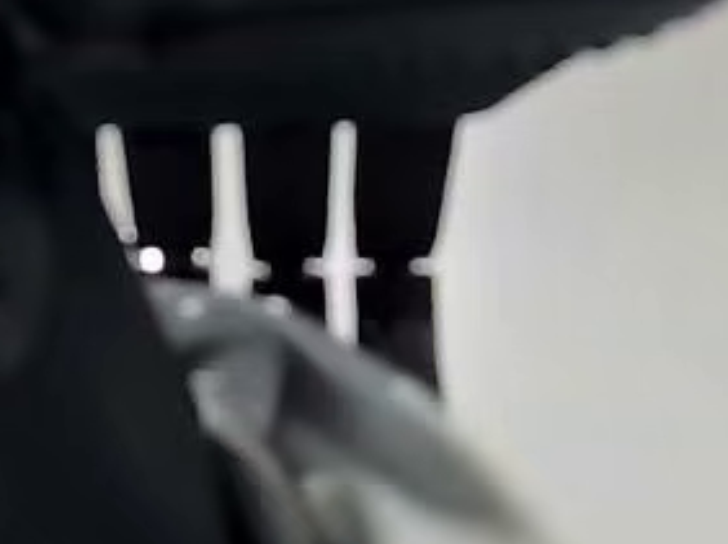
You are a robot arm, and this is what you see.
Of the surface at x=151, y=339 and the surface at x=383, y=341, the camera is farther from the surface at x=383, y=341.
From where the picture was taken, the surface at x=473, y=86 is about 7.0 cm away.
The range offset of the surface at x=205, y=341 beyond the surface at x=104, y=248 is 3.4 cm.
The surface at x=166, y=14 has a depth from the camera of 5.6 cm.
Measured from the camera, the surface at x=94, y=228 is 6.1 cm away.
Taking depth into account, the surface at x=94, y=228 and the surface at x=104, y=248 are 0.2 cm apart.
